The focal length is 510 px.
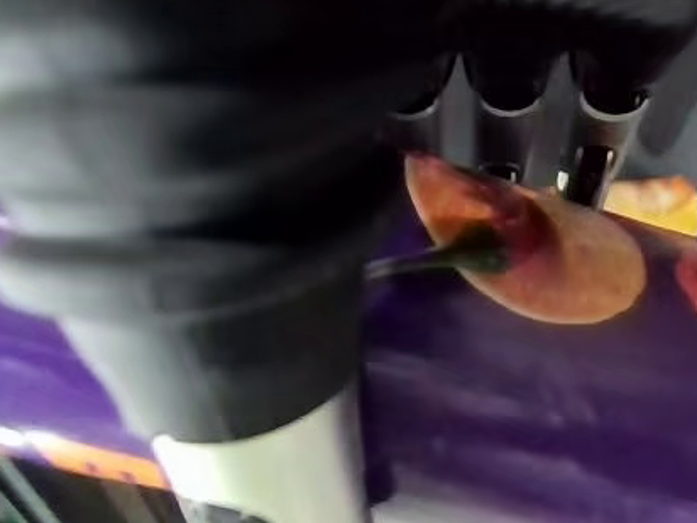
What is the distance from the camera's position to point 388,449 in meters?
0.086

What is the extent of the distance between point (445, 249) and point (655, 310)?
41mm

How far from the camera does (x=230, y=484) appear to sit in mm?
71

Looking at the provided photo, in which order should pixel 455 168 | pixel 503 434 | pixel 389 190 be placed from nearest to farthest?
1. pixel 389 190
2. pixel 503 434
3. pixel 455 168

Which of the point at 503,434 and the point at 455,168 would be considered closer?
the point at 503,434

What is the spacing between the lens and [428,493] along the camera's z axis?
87 millimetres

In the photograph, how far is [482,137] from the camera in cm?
12.6

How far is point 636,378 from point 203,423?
7.1 centimetres

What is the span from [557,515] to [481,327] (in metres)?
0.036

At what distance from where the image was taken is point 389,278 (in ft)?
0.297

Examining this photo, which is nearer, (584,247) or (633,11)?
(633,11)

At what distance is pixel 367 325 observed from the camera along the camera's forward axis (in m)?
0.087

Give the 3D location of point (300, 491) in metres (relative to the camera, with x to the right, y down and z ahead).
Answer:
(-0.007, 0.033, 0.072)

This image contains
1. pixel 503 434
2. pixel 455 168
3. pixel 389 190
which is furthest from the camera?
pixel 455 168

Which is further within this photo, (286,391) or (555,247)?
(555,247)

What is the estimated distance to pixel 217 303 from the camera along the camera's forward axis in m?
0.056

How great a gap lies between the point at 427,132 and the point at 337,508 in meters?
0.090

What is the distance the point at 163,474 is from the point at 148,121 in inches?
2.94

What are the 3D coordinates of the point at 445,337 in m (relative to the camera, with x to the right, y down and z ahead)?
(0.017, 0.013, 0.087)

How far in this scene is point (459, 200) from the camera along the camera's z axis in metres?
0.098

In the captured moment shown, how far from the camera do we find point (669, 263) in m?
0.096

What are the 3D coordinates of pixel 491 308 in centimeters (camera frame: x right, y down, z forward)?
(2.5, 0.8, 8.8)

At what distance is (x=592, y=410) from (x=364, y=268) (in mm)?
50
